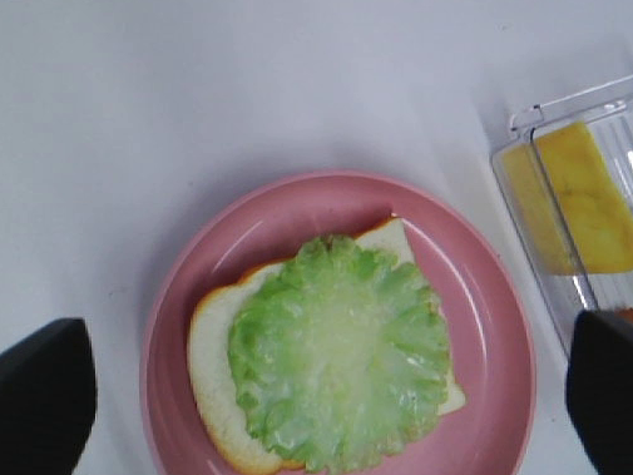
Operator: From where this photo was taken, how far away is point column 72, row 342 in cm? Digits only.
Robot: 11.2
Operator: From where this photo was taken, how far away is point column 105, row 234 in cm? Digits only.
Robot: 32.1
Operator: From where this photo was taken, how far away is point column 290, row 246 in cm? Digits only.
Robot: 33.9
Operator: From where this photo was taken, how far away is point column 394, row 327 in cm? Digits only.
Robot: 32.7
Operator: From where this photo was taken, how far away is point column 537, row 469 in cm? Digits only.
Robot: 37.5
Operator: From where this photo was taken, how far away is point column 138, row 157 in cm? Digits only.
Robot: 32.8
Operator: What's the distance from my viewpoint to point column 562, row 325 in cm? Digits only.
Robot: 38.5
